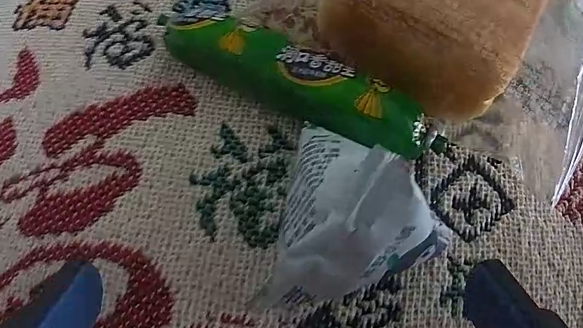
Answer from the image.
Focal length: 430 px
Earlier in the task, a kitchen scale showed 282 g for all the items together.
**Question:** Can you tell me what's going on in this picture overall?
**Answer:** A crumpled white wrapper lies on a woven cloth decorated with Chinese characters, with dark gripper tips at the lower corners. Behind it are a green tube-shaped package and a golden-brown item that looks like bread, next to some clear plastic.

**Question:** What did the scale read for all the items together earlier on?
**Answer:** The scale read 282 g.

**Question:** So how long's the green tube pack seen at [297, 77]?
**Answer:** My estimate is 10.7 cm.

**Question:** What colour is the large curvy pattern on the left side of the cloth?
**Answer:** Dark red

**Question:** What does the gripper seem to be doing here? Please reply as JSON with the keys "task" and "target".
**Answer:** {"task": "reaching toward an item, possibly to pick it up", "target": "crumpled white wrapper"}

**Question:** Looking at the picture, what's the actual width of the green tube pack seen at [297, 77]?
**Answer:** That'd be about 2.2 cm.

